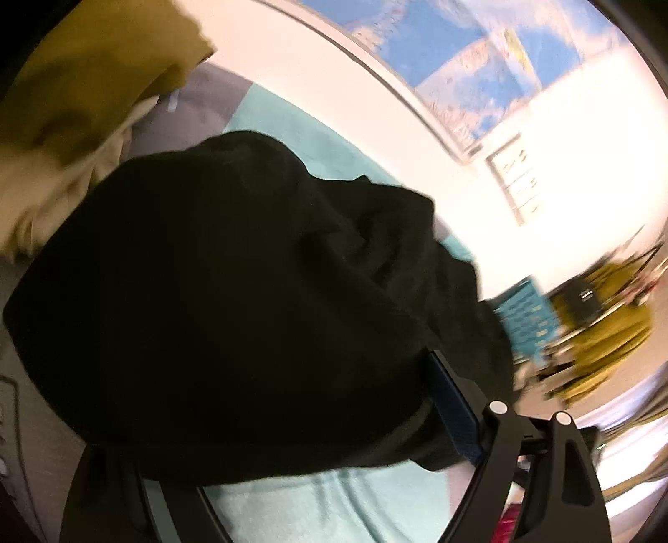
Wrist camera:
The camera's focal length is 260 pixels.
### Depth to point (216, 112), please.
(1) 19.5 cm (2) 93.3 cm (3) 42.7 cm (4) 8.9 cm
(1) 19.5 cm

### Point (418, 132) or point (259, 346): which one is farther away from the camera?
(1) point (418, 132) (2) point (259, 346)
(1) point (418, 132)

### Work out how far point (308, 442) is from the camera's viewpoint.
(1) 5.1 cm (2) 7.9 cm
(2) 7.9 cm

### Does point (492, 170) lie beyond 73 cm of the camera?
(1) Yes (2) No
(2) No

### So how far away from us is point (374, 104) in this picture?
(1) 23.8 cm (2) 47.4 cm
(1) 23.8 cm

